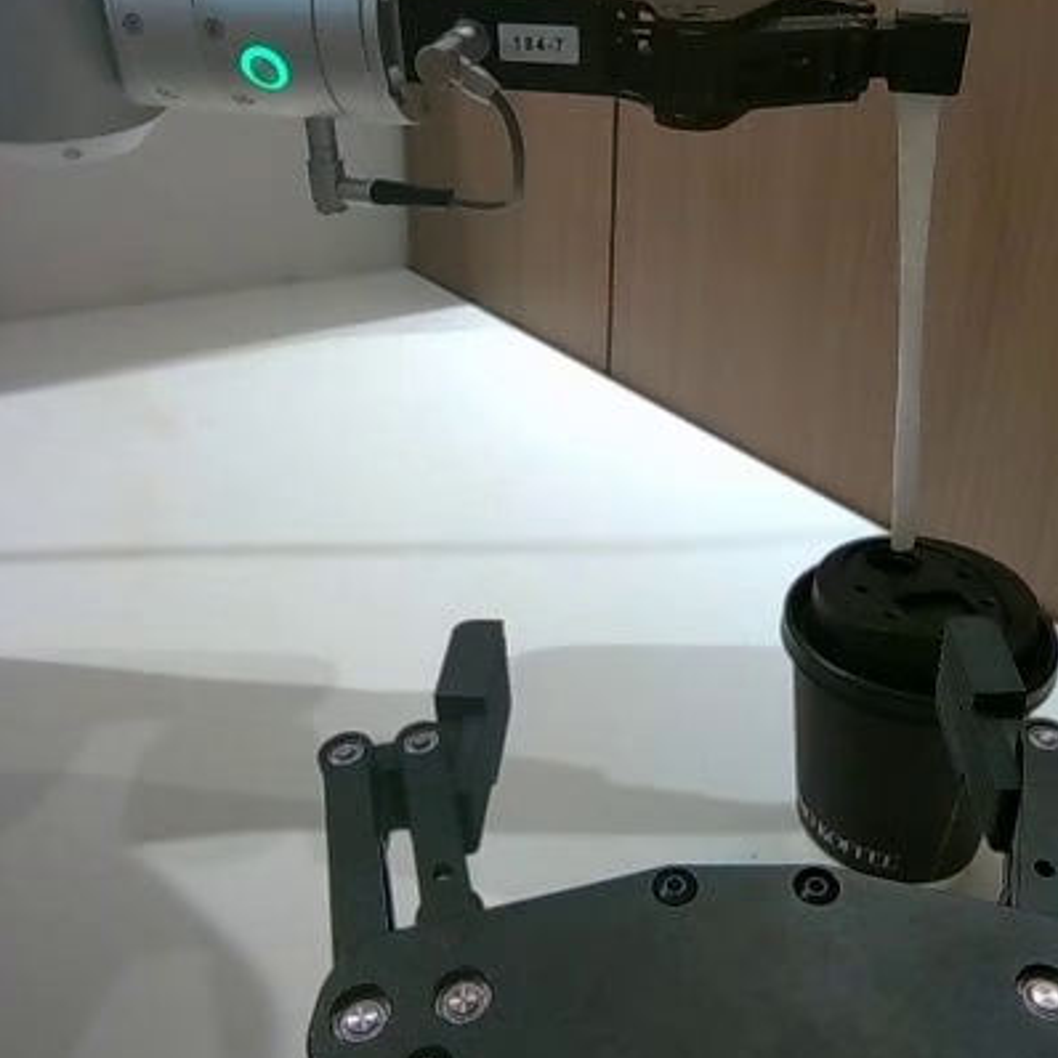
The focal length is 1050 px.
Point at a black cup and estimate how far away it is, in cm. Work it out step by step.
Position in the image: (881, 804)
Opposite edges: (825, 846), (961, 549)
Size in the image = √((961 - 825)² + (846 - 549)²) = 327 px
Actual size ≈ 11.3 cm
Distance from the camera = focal length · actual size / size in the image = 1050 · 11.3 / 327 = 36.3 cm
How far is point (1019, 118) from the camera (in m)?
0.480
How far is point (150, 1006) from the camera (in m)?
0.316
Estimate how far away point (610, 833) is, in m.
0.386
